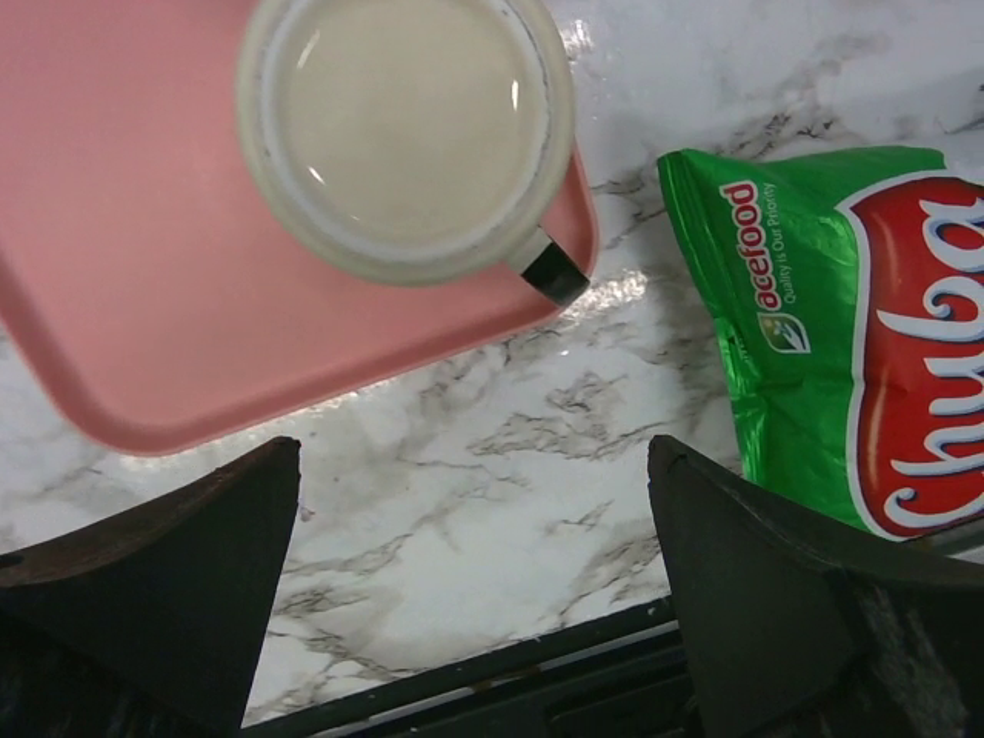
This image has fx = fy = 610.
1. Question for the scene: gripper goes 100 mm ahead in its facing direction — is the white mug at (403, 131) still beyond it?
no
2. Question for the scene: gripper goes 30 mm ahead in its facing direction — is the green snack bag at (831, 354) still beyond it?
yes
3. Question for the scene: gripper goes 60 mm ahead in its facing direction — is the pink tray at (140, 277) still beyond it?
yes
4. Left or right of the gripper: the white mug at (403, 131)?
left
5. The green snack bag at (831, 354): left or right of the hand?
right
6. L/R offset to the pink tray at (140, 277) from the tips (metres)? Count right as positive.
-0.129
